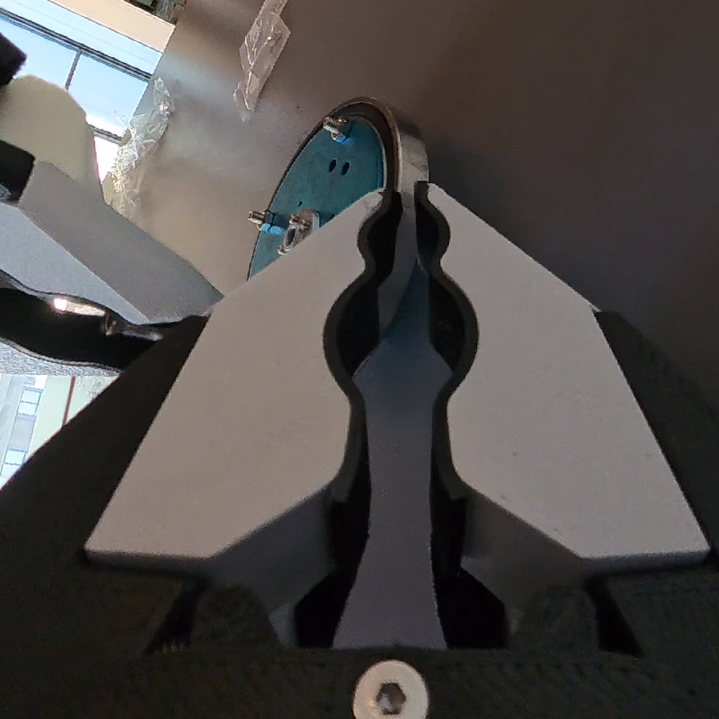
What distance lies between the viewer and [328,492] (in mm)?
75

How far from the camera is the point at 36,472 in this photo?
79 millimetres

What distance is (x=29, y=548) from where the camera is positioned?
0.238 ft

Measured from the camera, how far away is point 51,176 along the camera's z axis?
14.3 centimetres

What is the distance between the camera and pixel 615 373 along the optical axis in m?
0.084

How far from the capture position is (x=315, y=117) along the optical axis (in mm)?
286

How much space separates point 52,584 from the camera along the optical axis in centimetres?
7.0
